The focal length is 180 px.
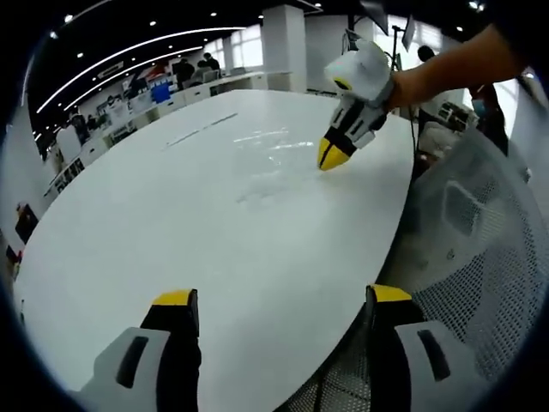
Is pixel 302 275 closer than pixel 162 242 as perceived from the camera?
Yes

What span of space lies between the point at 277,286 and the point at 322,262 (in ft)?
0.18

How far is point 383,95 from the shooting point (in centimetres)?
17.1

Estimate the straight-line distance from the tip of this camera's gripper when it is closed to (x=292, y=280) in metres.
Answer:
0.06

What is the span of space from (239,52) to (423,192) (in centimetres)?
582.6

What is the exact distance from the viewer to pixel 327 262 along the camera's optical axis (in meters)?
0.18

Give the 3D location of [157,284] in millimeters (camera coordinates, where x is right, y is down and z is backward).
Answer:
(-147, 93, -168)

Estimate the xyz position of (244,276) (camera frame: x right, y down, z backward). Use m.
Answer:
(-0.037, 0.073, -0.179)

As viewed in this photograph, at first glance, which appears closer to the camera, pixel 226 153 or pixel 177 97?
pixel 226 153

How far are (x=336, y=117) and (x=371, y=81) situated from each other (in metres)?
0.10

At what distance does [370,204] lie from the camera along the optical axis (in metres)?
0.24

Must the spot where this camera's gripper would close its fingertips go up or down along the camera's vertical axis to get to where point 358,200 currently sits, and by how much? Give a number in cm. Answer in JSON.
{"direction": "up", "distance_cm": 6.0}

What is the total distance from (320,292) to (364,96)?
229 mm

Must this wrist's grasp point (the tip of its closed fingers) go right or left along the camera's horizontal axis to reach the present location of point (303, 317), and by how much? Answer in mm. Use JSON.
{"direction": "right", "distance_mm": 24}

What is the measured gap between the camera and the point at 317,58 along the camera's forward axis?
313.9 cm

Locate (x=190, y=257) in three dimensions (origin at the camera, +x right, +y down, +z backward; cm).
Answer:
(-10.8, 6.2, -19.6)

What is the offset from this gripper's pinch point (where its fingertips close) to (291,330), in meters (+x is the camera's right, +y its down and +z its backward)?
(0.013, 0.061, -0.013)

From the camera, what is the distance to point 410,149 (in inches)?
14.52

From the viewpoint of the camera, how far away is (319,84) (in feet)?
11.87

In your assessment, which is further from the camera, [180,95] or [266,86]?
[266,86]

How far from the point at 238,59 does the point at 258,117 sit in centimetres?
527.8

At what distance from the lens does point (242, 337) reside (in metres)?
0.13

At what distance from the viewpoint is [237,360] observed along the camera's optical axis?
116 millimetres

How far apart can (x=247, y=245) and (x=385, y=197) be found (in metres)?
0.21

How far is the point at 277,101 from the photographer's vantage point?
706 millimetres

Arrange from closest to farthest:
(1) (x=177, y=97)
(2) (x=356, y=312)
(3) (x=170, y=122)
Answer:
(2) (x=356, y=312)
(3) (x=170, y=122)
(1) (x=177, y=97)

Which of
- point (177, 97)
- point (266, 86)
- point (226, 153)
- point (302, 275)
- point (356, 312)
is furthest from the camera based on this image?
point (266, 86)
